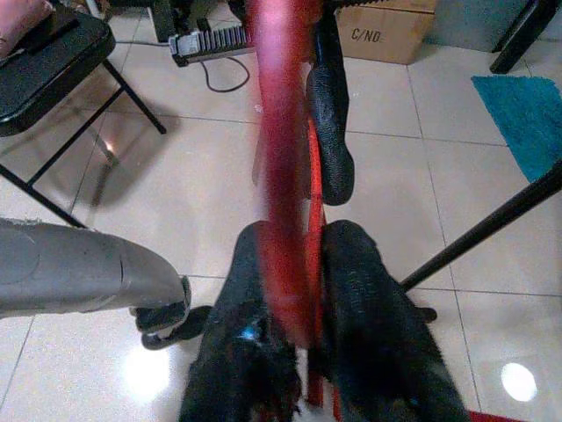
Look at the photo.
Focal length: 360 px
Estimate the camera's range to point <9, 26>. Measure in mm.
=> 729 mm.
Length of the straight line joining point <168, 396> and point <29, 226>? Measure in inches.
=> 25.2 in.
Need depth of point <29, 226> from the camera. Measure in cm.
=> 32.1 cm.
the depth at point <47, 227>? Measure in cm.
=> 34.2 cm.
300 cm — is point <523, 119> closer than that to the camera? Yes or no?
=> Yes.
